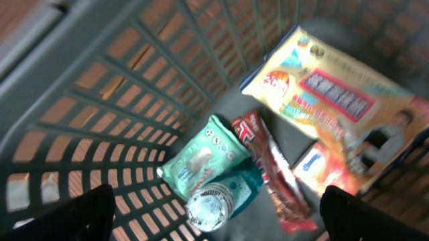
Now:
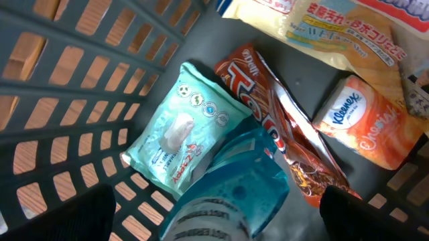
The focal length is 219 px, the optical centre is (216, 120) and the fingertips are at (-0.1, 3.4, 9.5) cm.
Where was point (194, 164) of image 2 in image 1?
[206, 183]
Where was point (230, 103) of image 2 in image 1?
[237, 146]
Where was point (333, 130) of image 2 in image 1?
[303, 175]
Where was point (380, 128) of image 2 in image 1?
[333, 178]
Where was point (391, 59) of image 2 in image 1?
[338, 135]
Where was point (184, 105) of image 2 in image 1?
[207, 142]
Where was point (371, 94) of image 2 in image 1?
[329, 155]
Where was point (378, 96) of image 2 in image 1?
[332, 157]
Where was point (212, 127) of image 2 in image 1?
[223, 160]
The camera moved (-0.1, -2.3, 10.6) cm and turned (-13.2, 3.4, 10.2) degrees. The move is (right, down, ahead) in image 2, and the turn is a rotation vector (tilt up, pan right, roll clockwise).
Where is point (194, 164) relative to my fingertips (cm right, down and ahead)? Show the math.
Same point in image 1: (206, 183)
Lens distortion: small
Without the rotation = (206, 183) rotated by (13.2, -3.4, -10.2) degrees = (200, 133)
Disparity in y = 133 - 164 = -31 px
Pixels from centre = 133 - 120 = 13 px
Depth = (focal length · move down - pixels from centre · move ahead) / disparity = (219 · (-2.3) - 13 · 10.6) / (-31) = (-503.7 - 137.8) / (-31) = -641.5 / (-31) = 20.7 cm
Right of the camera = (x - centre x) · depth / focal length = (194 - 216) · 20.7 / 219 = -2.1 cm
Down from the camera = (y - centre y) · depth / focal length = (164 - 120) · 20.7 / 219 = 4.2 cm
From the fingertips = (right, down, depth) - fingertips = (-2.1, 4.2, 20.7) - (-0.1, 3.4, 9.5) = (-2.0, 0.8, 11.2) cm
Between the fingers? no
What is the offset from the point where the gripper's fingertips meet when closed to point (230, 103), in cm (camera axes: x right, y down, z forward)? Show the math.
Same point in image 1: (237, 146)
Lens distortion: small
Without the rotation = (237, 146) rotated by (13.2, -3.4, -10.2) degrees = (224, 93)
Disparity in y = 93 - 103 = -10 px
Pixels from centre = 93 - 120 = -27 px
Depth = (focal length · move down - pixels from centre · move ahead) / disparity = (219 · (-2.3) - (-27) · 10.6) / (-10) = (-503.7 - (-286.2)) / (-10) = -217.5 / (-10) = 21.8 cm
Right of the camera = (x - centre x) · depth / focal length = (230 - 216) · 21.8 / 219 = 1.4 cm
Down from the camera = (y - centre y) · depth / focal length = (103 - 120) · 21.8 / 219 = -1.7 cm
From the fingertips = (right, down, depth) - fingertips = (1.4, -1.7, 21.8) - (-0.1, 3.4, 9.5) = (1.5, -5.1, 12.3) cm
Between the fingers? no
